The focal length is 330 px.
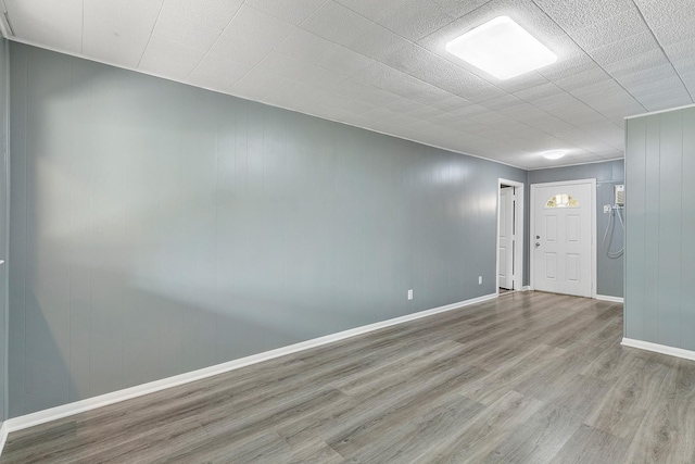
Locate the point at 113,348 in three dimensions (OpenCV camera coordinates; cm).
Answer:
(-172, 85, 245)

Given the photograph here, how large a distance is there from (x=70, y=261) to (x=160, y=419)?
49.0 inches

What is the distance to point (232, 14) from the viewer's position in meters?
1.89

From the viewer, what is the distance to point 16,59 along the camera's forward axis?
213 centimetres

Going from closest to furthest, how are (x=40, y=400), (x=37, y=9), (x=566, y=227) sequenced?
1. (x=37, y=9)
2. (x=40, y=400)
3. (x=566, y=227)

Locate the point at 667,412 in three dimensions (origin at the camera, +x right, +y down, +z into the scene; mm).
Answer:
(2214, 1248, 2311)

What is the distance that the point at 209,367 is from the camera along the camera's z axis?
9.43ft

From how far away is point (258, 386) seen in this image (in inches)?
105

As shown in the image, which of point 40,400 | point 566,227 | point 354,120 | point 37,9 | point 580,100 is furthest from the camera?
point 566,227

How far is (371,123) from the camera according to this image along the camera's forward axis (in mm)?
3855

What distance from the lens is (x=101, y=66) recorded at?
7.93 ft

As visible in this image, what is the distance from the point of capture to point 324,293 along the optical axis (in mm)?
3643

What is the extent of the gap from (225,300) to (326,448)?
1542 mm

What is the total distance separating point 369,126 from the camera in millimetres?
3973

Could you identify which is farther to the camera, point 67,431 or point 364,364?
point 364,364

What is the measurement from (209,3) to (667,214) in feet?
14.7

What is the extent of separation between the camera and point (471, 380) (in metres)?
2.77

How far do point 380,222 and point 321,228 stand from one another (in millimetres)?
908

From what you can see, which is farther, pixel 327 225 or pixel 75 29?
pixel 327 225

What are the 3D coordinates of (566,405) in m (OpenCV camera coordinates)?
(1.57, 1.24, 2.39)

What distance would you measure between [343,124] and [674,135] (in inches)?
134

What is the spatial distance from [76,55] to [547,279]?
7.50 meters

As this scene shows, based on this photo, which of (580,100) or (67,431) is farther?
(580,100)
